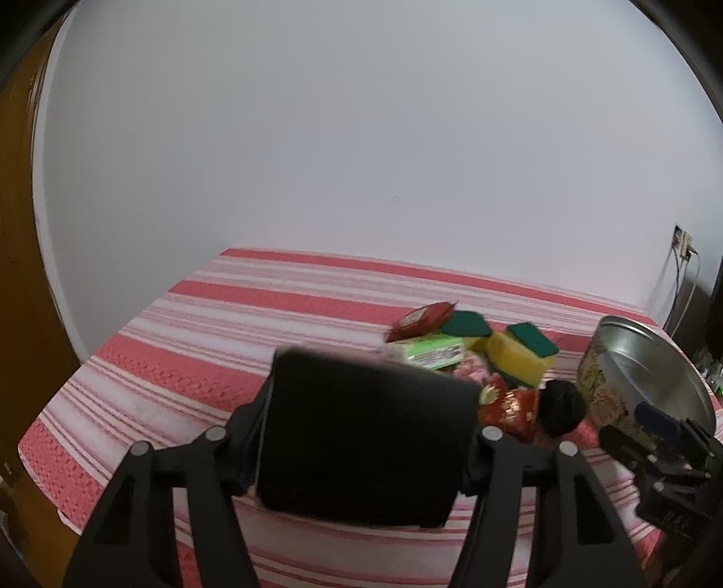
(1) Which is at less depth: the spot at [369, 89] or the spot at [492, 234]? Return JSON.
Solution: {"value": "spot at [369, 89]"}
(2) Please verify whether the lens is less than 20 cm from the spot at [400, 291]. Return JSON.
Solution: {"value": false}
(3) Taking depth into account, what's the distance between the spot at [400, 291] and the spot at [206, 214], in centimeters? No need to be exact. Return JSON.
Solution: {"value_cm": 45}
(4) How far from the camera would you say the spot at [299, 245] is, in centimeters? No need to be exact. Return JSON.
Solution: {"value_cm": 55}
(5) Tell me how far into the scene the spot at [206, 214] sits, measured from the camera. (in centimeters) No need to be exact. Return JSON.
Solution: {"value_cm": 53}
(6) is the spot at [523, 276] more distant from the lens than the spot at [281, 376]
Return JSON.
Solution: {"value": true}
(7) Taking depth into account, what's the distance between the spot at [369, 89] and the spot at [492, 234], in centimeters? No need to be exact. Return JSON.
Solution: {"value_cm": 36}
